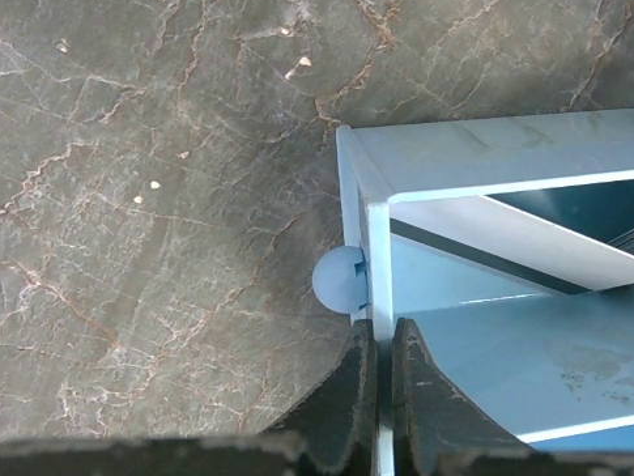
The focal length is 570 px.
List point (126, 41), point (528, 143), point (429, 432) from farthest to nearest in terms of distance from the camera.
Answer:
point (126, 41) → point (528, 143) → point (429, 432)

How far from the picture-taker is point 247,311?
0.21m

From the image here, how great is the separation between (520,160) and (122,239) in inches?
5.08

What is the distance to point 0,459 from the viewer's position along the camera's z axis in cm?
3.6

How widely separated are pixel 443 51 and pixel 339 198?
57 mm

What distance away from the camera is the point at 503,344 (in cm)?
17.9

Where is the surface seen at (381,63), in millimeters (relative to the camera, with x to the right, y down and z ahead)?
(20, -53, 174)

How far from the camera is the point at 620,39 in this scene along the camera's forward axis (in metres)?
0.17

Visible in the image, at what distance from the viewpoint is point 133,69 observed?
0.17 m

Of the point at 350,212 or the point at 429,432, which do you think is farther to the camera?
the point at 350,212

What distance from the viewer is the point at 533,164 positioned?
0.13 meters

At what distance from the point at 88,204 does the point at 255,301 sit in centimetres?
6.2

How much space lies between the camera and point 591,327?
181mm

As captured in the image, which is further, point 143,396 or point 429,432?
point 143,396

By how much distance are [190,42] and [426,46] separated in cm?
6.9

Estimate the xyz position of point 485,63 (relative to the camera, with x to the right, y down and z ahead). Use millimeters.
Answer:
(53, -55, 175)

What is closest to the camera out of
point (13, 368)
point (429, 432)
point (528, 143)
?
point (429, 432)

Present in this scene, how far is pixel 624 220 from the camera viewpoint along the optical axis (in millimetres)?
181

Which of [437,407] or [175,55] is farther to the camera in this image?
[175,55]

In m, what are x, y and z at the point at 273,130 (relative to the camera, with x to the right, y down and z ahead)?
(-0.013, -0.033, 0.181)

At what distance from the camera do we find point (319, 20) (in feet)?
0.55

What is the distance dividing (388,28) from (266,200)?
67 millimetres

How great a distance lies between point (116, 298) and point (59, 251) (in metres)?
0.02
